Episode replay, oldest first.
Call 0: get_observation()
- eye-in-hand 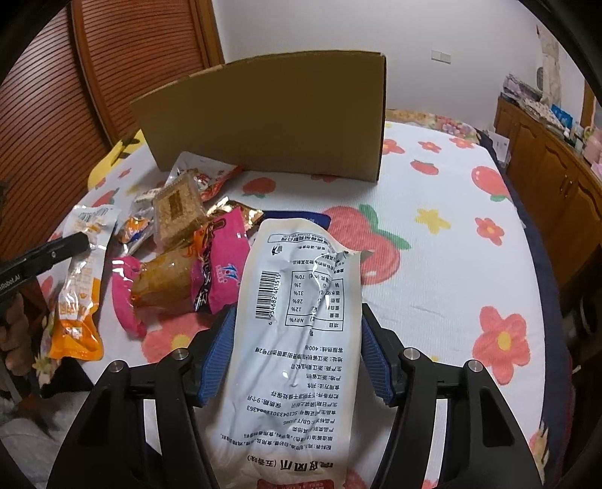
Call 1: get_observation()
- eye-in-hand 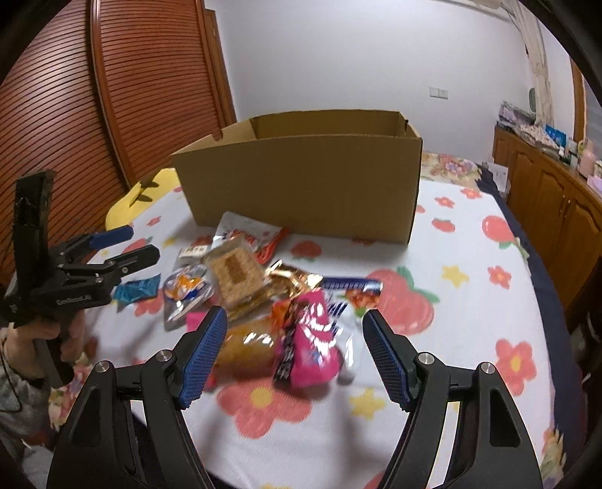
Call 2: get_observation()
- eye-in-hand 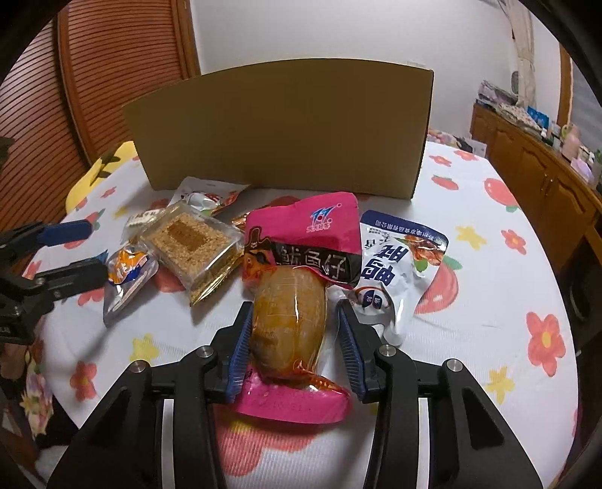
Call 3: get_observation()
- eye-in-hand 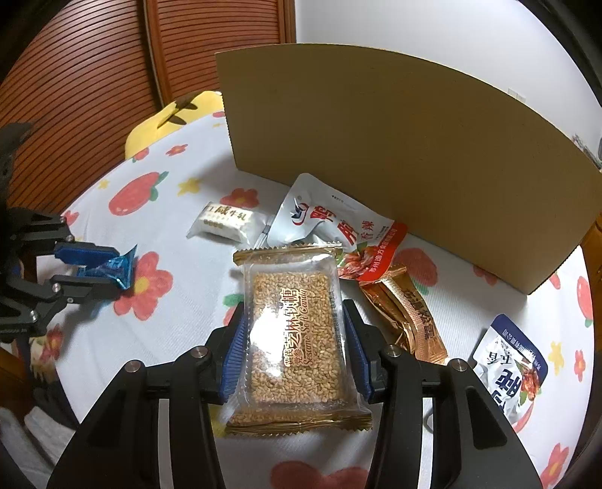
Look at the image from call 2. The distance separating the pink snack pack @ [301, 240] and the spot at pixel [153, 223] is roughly 13.4 centimeters.
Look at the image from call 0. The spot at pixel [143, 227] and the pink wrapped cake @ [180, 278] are 10.8 centimeters apart.
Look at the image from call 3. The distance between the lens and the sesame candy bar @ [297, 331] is 10.1 centimeters.
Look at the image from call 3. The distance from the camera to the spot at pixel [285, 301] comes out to 11.0 centimeters.
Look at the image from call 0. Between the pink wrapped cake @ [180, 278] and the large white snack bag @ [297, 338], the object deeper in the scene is the pink wrapped cake.
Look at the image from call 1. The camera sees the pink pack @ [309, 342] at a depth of 14.8 centimeters.
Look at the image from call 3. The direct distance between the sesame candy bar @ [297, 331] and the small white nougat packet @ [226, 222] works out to 9.2 centimeters.
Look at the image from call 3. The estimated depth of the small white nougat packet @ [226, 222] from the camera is 15.4 centimeters.
